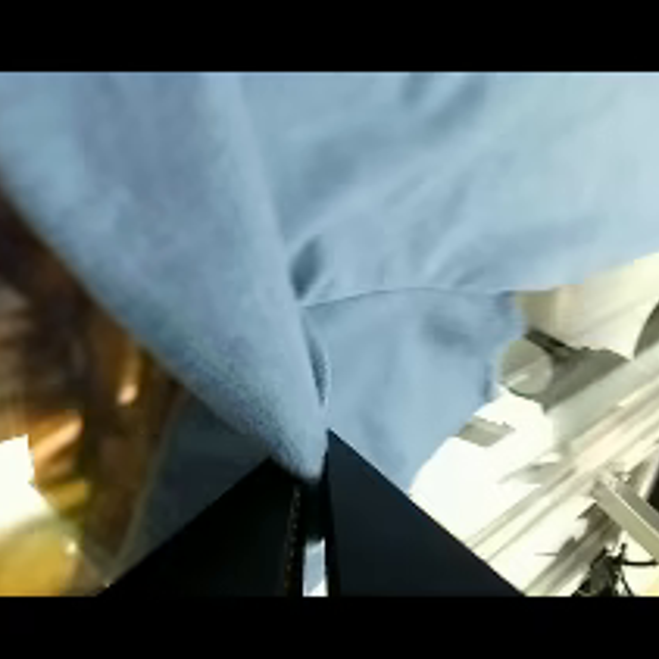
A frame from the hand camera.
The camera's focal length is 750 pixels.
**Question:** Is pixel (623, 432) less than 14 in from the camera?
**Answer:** No

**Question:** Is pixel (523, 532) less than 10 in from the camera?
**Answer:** No

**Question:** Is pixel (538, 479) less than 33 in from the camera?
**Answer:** Yes

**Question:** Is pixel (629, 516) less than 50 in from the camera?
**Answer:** Yes

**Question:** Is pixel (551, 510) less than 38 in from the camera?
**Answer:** Yes

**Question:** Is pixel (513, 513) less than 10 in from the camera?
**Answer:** No

